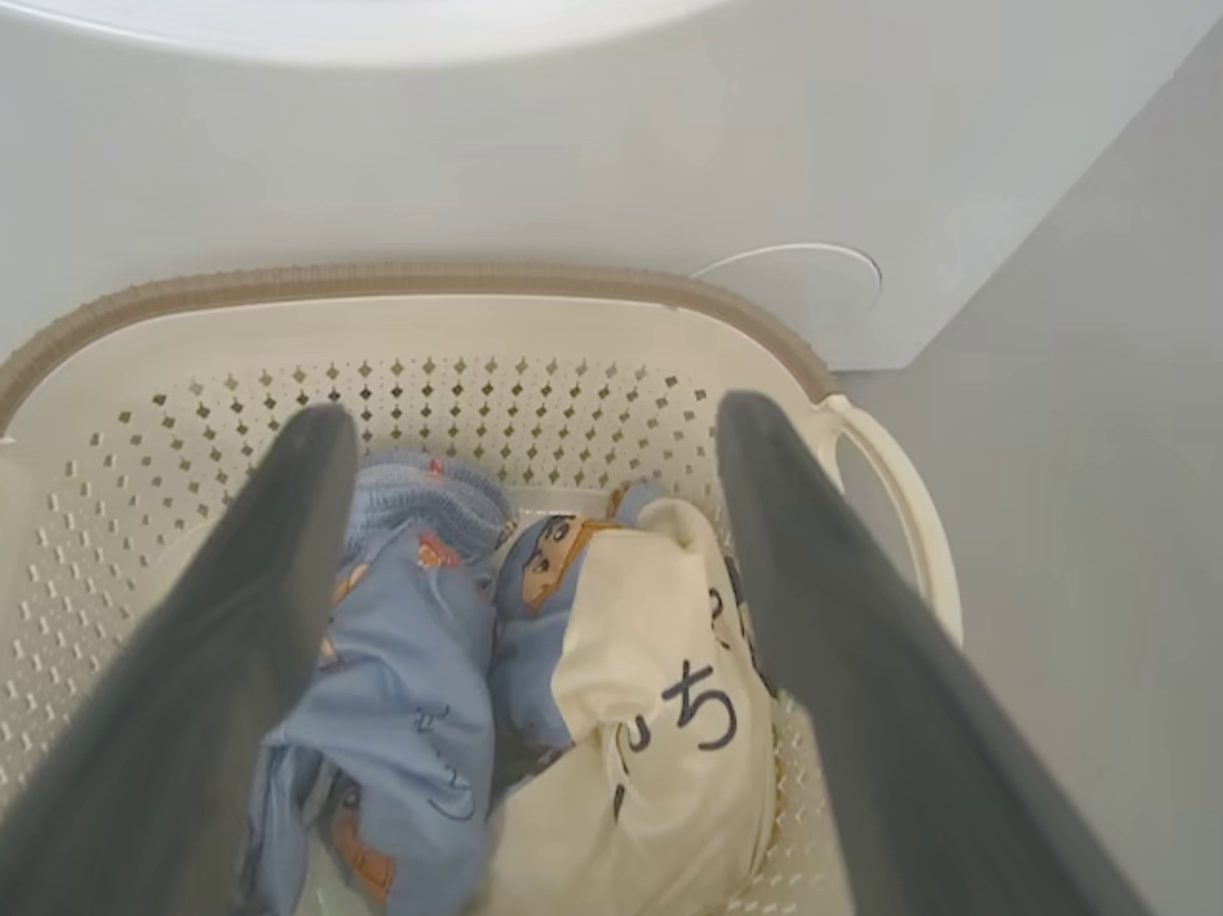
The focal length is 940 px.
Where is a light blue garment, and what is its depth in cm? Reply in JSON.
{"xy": [380, 750], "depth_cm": 29.0}
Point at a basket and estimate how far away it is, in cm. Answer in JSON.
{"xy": [550, 374], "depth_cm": 38.9}
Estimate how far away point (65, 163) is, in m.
0.292
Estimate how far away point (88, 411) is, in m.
0.323
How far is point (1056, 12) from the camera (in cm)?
30.0
